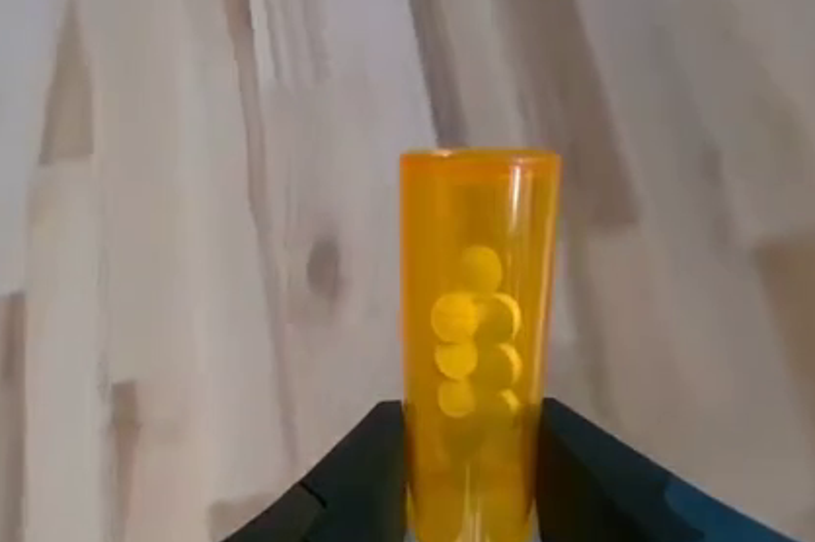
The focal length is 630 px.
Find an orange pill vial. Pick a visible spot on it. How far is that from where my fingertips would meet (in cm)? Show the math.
Where the fingertips would meet: pixel (473, 424), depth: about 10.9 cm
Orange pill vial: pixel (478, 346), depth: about 8.8 cm
Ahead = object depth - fingertip depth = 8.8 - 10.9 = -2.1 cm
Right of the fingertips: about -0.1 cm
Down from the fingertips: about -1.4 cm
Total distance = sqrt(ahead^2 + right^2 + down^2) = sqrt((-2.1)^2 + (-0.1)^2 + (-1.4)^2) = 2.5 cm
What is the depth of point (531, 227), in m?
0.088
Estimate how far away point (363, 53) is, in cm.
33.6
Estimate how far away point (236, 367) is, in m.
0.297
